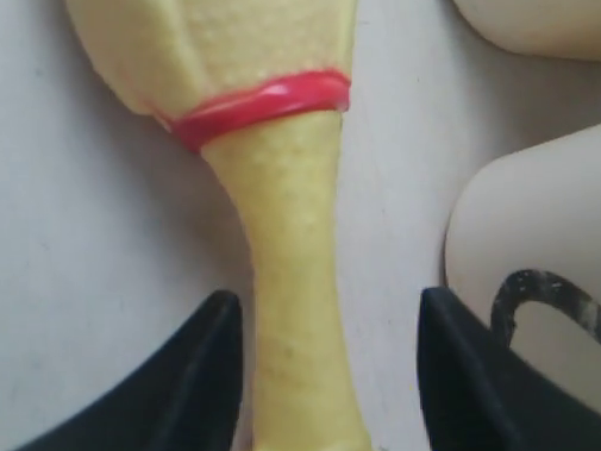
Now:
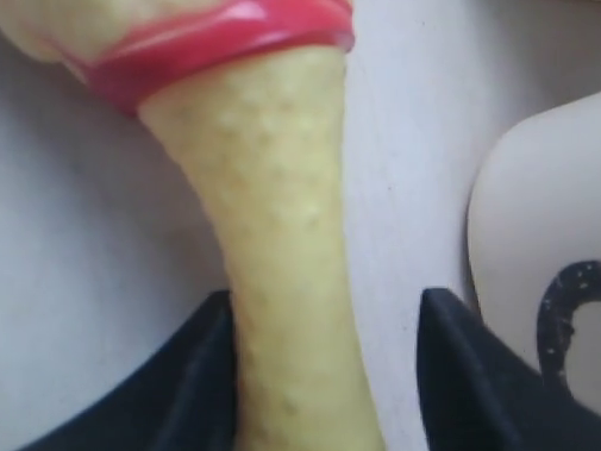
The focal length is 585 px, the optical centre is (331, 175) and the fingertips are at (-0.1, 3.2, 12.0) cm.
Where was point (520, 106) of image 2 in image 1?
[497, 147]
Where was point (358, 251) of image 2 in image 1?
[356, 258]
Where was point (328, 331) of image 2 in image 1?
[316, 304]
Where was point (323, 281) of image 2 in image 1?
[314, 269]
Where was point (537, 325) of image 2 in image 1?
[491, 321]
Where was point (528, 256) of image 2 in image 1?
[486, 266]
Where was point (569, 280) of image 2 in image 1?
[513, 284]
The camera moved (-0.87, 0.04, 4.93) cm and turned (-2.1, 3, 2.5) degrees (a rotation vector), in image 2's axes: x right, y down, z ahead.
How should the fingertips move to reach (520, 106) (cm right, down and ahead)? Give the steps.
Match in image 1: (497, 147)
Lens distortion: small
With the camera's turn undone = (497, 147) rotated by (2.1, -3, -2.5) degrees = (463, 119)
Shift in x = 463 - 520 = -57 px
Pixels from centre = 463 - 331 = 132 px
Depth = (focal length * move right - pixels from centre * move ahead) / shift = (585 * (-0.87) - 132 * 4.93) / (-57) = (-508.95 - 650.76) / (-57) = -1159.71 / (-57) = 20.3 cm
Right of the camera = (x - centre x) * depth / focal length = (520 - 331) * 20.3 / 585 = 6.6 cm
Down from the camera = (y - centre y) * depth / focal length = (106 - 175) * 20.3 / 585 = -2.4 cm
From the fingertips = (right, down, depth) - fingertips = (6.6, -2.4, 20.3) - (-0.1, 3.2, 12.0) = (6.7, -5.6, 8.3) cm
Between the fingers? no
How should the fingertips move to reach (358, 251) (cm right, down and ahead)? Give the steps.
Match in image 1: (356, 258)
Lens distortion: small
With the camera's turn undone = (356, 258) rotated by (2.1, -3, -2.5) degrees = (328, 236)
Shift in x = 328 - 358 = -30 px
Pixels from centre = 328 - 331 = -3 px
Depth = (focal length * move right - pixels from centre * move ahead) / shift = (585 * (-0.87) - (-3) * 4.93) / (-30) = (-508.95 - (-14.79)) / (-30) = -494.16 / (-30) = 16.5 cm
Right of the camera = (x - centre x) * depth / focal length = (358 - 331) * 16.5 / 585 = 0.8 cm
Down from the camera = (y - centre y) * depth / focal length = (251 - 175) * 16.5 / 585 = 2.1 cm
From the fingertips = (right, down, depth) - fingertips = (0.8, 2.1, 16.5) - (-0.1, 3.2, 12.0) = (0.9, -1.1, 4.5) cm
Between the fingers? no
